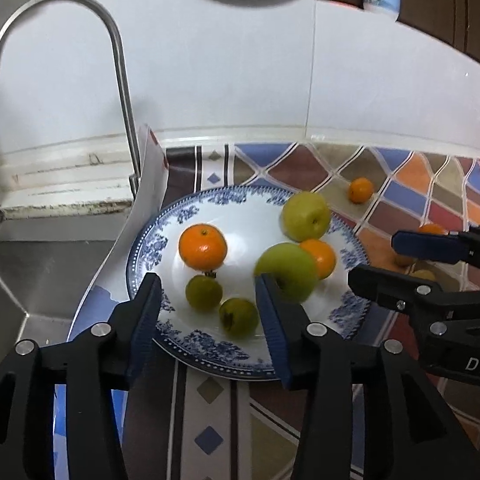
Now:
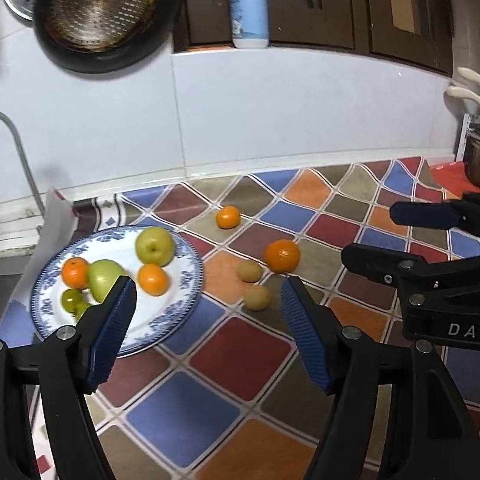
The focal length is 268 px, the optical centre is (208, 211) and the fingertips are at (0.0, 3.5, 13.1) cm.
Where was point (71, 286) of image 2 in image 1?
[198, 267]
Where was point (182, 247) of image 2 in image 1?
[331, 220]
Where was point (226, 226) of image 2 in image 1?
[358, 201]
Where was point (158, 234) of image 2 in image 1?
[317, 202]
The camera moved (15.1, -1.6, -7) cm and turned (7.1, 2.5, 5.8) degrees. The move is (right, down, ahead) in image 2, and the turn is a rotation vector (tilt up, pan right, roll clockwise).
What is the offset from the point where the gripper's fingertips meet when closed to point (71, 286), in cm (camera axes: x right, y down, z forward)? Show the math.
In image 1: (198, 267)
Lens distortion: too large to triangulate
Estimated depth ~ 28.0 cm
Right of the camera ~ -16.3 cm
Down from the camera ~ 8.9 cm
From the fingertips = (right, down, depth) - fingertips = (-16.3, 8.9, 28.0) - (0.0, 3.5, 13.1) = (-16.3, 5.4, 14.9) cm
Between the fingers? no
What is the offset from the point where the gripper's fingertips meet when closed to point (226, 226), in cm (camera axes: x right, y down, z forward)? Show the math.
In image 1: (358, 201)
Lens distortion: too large to triangulate
Estimated depth ~ 37.6 cm
Right of the camera = (x - centre x) * depth / focal length = (226 - 208) * 37.6 / 268 = 2.5 cm
Down from the camera = (y - centre y) * depth / focal length = (226 - 211) * 37.6 / 268 = 2.1 cm
From the fingertips = (right, down, depth) - fingertips = (2.5, 2.1, 37.6) - (0.0, 3.5, 13.1) = (2.5, -1.4, 24.5) cm
Between the fingers? no
